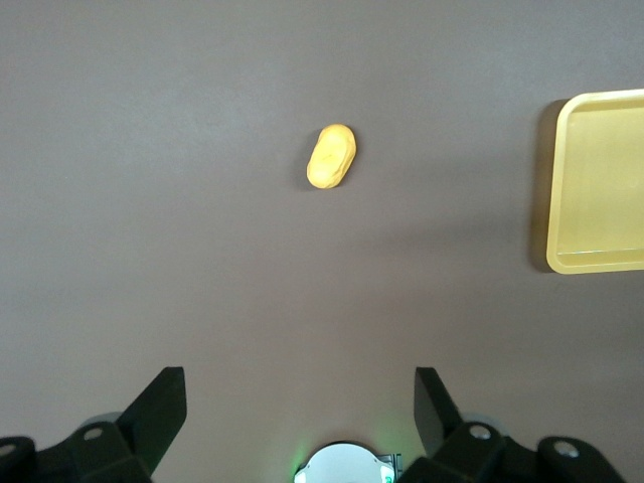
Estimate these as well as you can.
The camera's distance to the point at <175, 360> comes out to 68.3 centimetres.
The camera's distance to the point at <44, 152> comes out to 59.6 centimetres.
The camera's distance to the point at <576, 207> comes out to 58.6 centimetres.
The camera's distance to the point at <77, 157> comes out to 59.7 centimetres.
The camera's distance to the point at <114, 459> comes out to 9.1 centimetres.
The camera's distance to the point at <355, 232> comes out to 61.4 centimetres.
By my estimate, the point at <490, 348> is 65.4 centimetres from the camera.
